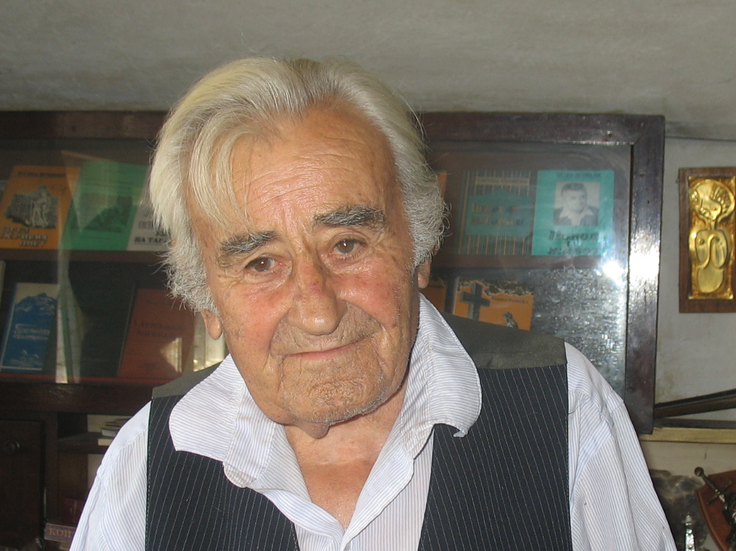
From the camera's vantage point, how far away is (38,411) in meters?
1.96

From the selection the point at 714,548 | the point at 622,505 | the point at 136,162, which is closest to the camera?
the point at 622,505

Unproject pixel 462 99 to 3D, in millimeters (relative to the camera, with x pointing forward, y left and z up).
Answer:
(1989, -244, 440)

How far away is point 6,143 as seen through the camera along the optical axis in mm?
2078

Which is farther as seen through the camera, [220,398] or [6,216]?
[6,216]

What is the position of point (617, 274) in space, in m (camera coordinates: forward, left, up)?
(1.66, -0.55, 0.00)

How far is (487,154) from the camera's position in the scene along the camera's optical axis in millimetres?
1791

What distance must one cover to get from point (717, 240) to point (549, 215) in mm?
510

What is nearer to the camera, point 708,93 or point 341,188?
point 341,188

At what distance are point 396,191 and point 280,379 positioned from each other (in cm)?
28

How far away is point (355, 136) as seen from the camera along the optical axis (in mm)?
969

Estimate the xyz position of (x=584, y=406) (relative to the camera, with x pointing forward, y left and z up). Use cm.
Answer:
(97, -28, -17)

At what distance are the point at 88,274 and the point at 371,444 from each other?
1.25m

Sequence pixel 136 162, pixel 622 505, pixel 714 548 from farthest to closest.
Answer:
pixel 136 162 → pixel 714 548 → pixel 622 505

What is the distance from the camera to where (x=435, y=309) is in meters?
1.13

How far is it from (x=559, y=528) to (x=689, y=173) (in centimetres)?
134

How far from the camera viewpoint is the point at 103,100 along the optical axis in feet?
7.22

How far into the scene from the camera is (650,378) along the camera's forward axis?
1599 millimetres

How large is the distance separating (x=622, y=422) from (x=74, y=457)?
151 centimetres

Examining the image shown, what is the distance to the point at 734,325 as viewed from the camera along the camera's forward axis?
1950mm

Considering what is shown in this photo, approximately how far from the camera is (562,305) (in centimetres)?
175

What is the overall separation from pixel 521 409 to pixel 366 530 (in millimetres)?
247

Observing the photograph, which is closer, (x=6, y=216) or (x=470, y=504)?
(x=470, y=504)
